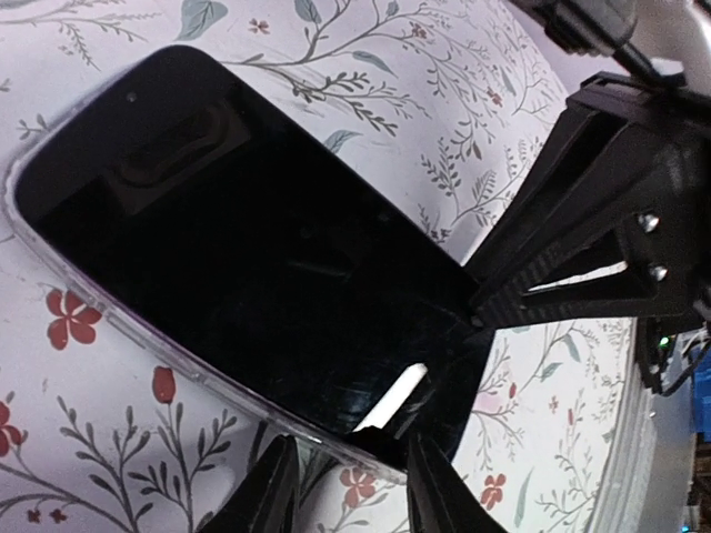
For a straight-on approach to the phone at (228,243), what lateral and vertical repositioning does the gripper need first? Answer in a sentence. Lining the jaws up with the phone at (228,243) requires a translation of 3.0 centimeters left and 5.3 centimeters up.
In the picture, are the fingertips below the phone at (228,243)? Yes.
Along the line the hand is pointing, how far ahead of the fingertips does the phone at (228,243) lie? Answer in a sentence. The axial distance from the jaws to the phone at (228,243) is 1.8 centimeters.
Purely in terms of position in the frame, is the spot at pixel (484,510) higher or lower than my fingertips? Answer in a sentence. The spot at pixel (484,510) is lower in the frame.
